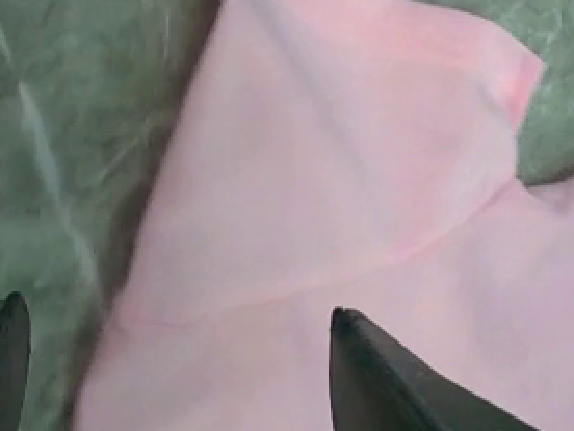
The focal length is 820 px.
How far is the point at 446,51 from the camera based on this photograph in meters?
0.295

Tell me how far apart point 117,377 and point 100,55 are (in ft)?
0.308

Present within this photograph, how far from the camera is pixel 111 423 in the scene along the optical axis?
23.8cm

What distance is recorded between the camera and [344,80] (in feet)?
0.892

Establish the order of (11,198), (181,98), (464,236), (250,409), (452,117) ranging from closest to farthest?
(11,198) → (181,98) → (250,409) → (452,117) → (464,236)

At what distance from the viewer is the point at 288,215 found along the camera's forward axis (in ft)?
0.867

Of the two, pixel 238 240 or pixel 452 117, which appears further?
pixel 452 117

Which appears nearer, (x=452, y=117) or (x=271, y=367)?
(x=271, y=367)

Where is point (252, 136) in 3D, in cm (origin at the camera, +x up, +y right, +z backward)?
(2.4, -1.1, -25.4)

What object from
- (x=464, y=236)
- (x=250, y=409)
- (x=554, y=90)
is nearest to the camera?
(x=250, y=409)

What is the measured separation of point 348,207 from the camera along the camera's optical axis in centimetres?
27.7

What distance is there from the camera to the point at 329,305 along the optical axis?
0.921ft

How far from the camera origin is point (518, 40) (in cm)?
33.2

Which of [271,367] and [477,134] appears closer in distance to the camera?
[271,367]

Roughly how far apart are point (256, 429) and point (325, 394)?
0.029m

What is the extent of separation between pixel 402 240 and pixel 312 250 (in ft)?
0.128

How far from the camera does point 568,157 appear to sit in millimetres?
362

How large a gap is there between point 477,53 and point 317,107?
0.239ft

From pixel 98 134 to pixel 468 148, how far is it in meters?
0.141

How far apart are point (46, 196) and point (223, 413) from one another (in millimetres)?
92

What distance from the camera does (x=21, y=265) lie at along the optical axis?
21.7 cm

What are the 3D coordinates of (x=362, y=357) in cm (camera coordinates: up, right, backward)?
(-2.1, 1.1, -12.1)

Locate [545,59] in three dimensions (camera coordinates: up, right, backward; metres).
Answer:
(0.064, 0.105, -0.345)
